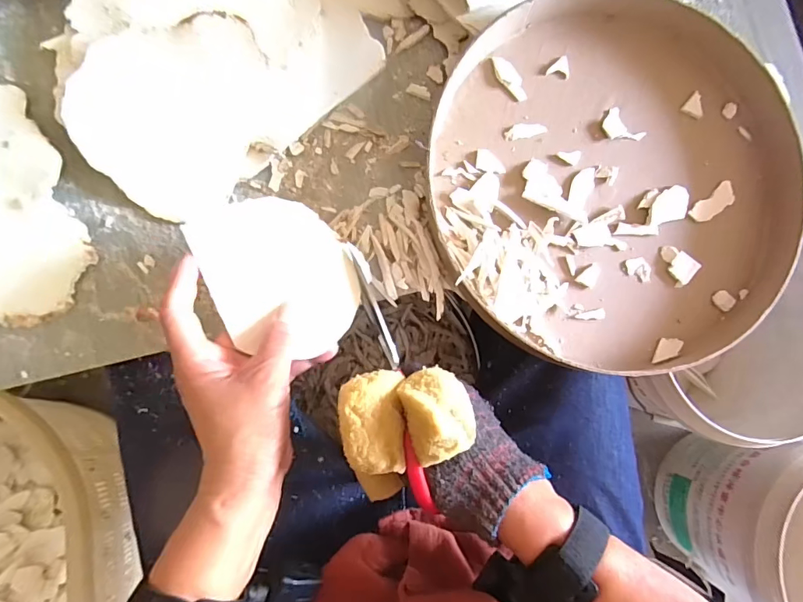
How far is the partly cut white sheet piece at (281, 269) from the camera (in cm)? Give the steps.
Edge pixels: (247, 199), (315, 357)
Real size ≈ 11.9 cm
Size in the image = √((315 - 247)² + (357 - 199)²) = 172 px
Focal length ≈ 460 px
Depth = focal length · real size / size in the image = 460 · 11.9 / 172 = 31.8 cm
